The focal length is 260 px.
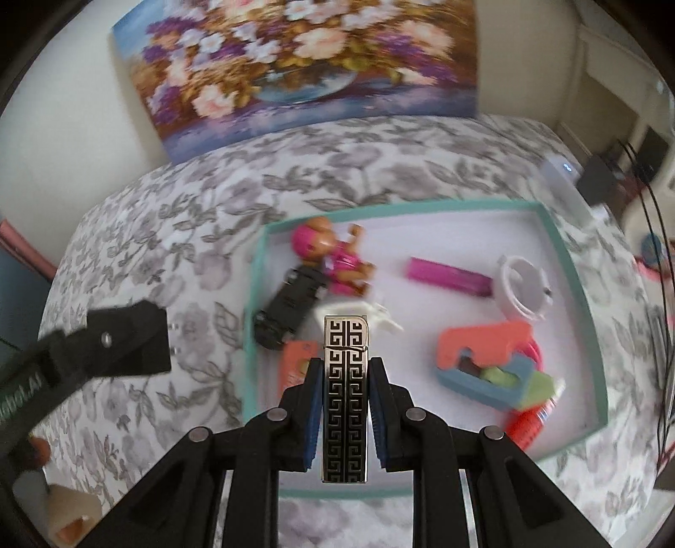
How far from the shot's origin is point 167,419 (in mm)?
201

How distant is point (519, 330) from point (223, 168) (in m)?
0.44

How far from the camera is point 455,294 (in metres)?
0.21

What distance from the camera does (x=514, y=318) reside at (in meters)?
0.17

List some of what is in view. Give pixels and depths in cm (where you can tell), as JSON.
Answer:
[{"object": "coral-and-blue toy", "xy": [485, 358], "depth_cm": 15.0}, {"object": "pink tube", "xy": [447, 276], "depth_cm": 20.6}, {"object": "flower painting", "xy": [295, 63]}, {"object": "pink doll", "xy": [325, 248], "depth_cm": 21.3}, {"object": "black toy car", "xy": [291, 308], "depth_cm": 20.1}]

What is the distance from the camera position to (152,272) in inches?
11.28

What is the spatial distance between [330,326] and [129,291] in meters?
0.34

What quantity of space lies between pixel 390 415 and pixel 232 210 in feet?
1.01

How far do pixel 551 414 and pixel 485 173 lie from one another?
0.916 feet

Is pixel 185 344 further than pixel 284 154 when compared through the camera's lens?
No

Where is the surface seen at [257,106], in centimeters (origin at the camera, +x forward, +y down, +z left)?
(33.2, -31.9, 14.1)

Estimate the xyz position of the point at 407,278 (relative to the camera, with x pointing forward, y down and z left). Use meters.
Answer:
(0.221, -0.016, -0.057)

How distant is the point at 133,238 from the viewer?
334mm

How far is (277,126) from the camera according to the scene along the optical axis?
1.200ft

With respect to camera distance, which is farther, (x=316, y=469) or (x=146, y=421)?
(x=146, y=421)

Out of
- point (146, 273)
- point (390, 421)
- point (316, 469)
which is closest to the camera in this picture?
point (390, 421)

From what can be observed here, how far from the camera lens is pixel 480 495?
2.00 inches

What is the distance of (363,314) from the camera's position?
0.17m
